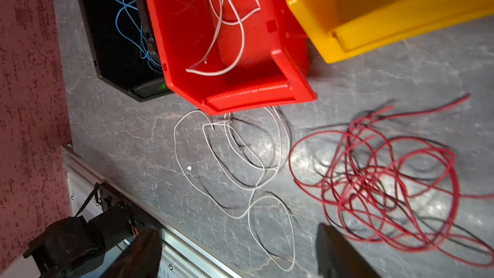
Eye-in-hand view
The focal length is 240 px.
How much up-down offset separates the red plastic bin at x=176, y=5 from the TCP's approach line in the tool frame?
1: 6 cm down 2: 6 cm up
2
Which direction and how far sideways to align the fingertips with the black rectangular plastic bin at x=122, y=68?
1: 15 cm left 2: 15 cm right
1
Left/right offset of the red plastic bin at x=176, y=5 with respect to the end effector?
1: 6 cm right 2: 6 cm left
2
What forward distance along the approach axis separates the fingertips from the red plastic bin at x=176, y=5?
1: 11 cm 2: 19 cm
2
